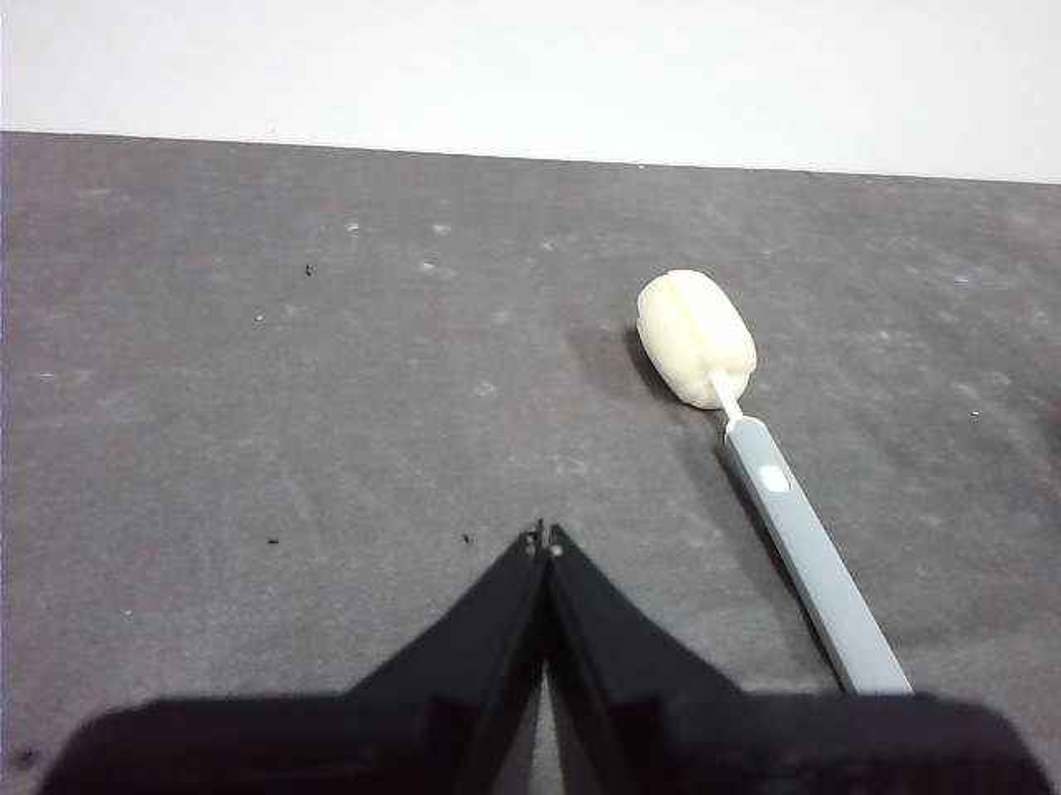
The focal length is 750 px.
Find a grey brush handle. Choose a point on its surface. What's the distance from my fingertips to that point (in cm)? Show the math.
Where the fingertips would meet: pixel (542, 550), depth ≈ 13.3 cm
Grey brush handle: pixel (856, 645), depth ≈ 25.7 cm
Ahead = object depth - fingertip depth = 25.7 - 13.3 = 12.4 cm
Right of the fingertips ≈ 10.6 cm
Down from the fingertips ≈ 5.7 cm
Straight-line distance = sqrt(ahead^2 + right^2 + down^2) = sqrt(12.4^2 + 10.6^2 + 5.7^2) = 17.3 cm
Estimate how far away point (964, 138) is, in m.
0.83
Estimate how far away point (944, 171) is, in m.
0.85
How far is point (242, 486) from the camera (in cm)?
30.8
